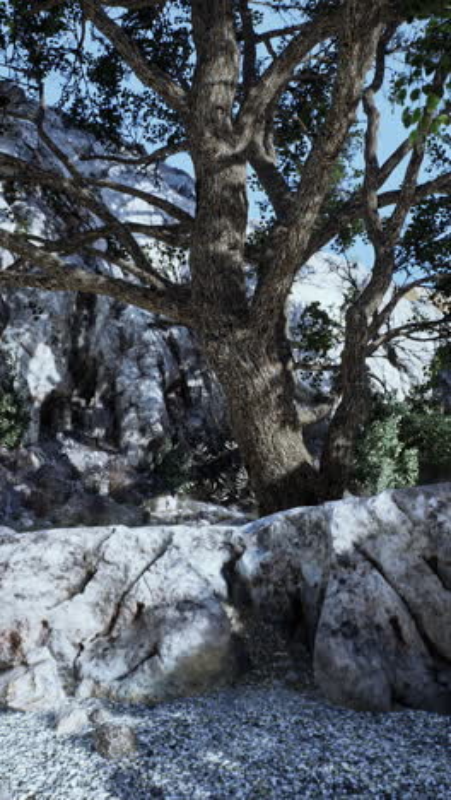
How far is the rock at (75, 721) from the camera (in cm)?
398.2
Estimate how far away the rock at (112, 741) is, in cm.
361.7
